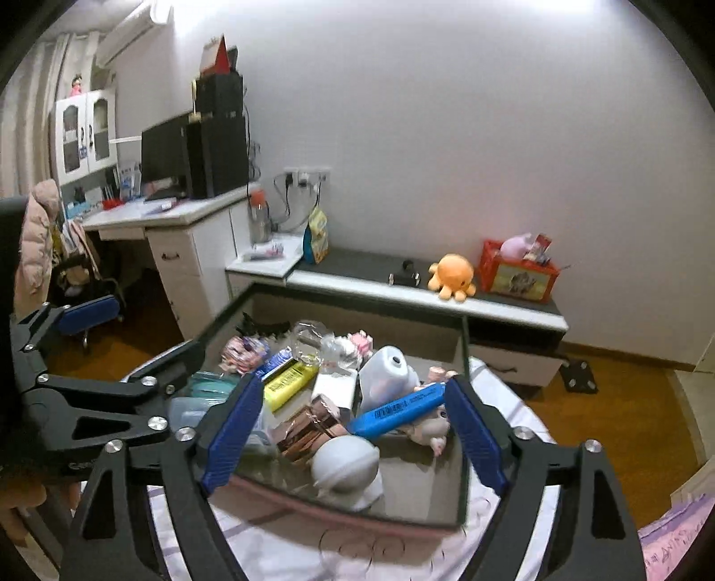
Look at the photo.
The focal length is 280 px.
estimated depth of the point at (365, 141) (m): 1.012
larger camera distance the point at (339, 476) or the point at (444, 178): point at (444, 178)
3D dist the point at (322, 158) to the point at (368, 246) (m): 0.468
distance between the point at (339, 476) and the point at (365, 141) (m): 1.178
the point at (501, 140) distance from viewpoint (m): 0.852
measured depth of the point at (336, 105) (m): 0.942
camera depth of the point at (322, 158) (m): 1.097
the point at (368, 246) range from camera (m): 1.286
